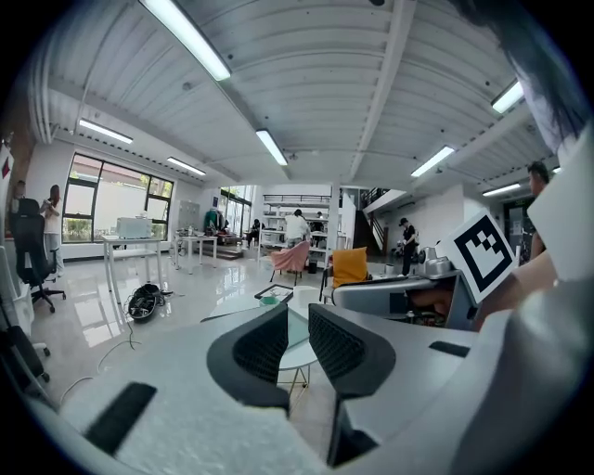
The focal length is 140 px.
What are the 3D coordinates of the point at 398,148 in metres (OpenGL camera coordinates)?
(2.092, 1.812, -2.254)

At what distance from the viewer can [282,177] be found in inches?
170.32

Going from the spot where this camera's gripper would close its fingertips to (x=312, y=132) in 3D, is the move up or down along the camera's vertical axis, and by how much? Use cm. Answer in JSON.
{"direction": "up", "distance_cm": 198.7}

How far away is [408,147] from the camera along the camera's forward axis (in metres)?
2.12

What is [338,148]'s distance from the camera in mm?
2677

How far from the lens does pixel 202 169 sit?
12.138ft

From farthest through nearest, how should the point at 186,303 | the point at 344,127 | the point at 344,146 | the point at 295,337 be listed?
the point at 344,146 → the point at 344,127 → the point at 186,303 → the point at 295,337

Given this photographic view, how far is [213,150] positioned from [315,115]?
2566mm

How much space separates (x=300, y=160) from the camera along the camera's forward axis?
338.7cm

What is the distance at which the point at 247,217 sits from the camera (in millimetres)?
5450

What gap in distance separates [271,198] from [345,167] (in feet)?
9.36

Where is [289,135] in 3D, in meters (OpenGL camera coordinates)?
(-0.161, 1.969, -2.405)

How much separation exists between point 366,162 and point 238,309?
3.86 m

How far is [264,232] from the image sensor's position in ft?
12.66

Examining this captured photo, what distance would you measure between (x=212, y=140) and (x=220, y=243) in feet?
12.38

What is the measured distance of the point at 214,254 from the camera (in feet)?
10.29

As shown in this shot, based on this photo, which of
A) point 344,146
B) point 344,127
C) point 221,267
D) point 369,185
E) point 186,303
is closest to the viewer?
point 186,303

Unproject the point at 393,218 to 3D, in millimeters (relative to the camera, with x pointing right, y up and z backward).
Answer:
(4323, 800, -5550)

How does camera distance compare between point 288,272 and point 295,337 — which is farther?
point 288,272

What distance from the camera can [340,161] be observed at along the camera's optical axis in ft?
10.56

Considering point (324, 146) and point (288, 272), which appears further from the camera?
point (288, 272)

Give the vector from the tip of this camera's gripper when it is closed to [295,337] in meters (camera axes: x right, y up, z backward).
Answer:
(-0.014, -0.270, -0.282)

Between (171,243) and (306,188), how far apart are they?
17.172ft

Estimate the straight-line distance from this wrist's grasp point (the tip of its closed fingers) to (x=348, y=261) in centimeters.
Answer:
149.4

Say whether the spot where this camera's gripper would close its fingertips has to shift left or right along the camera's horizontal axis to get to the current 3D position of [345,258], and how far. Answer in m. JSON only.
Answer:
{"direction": "right", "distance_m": 0.530}

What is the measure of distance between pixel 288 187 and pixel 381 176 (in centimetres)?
329.9

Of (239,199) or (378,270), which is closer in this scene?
(378,270)
